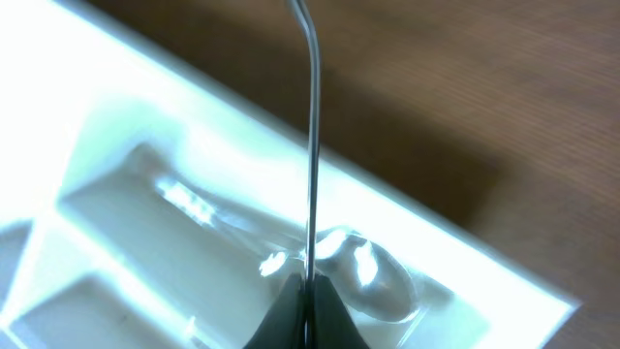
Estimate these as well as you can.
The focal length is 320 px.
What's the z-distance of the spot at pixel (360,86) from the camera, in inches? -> Roughly 6.4 inches from the viewpoint.
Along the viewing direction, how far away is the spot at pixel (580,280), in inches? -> The spot at pixel (580,280) sits about 5.5 inches away.
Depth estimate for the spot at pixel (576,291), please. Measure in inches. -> 5.5 inches, roughly.
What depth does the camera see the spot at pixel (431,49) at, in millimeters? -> Approximately 151 millimeters.
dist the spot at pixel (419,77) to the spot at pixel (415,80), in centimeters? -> My estimate is 0.3 centimeters.
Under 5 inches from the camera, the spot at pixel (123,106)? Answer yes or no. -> no
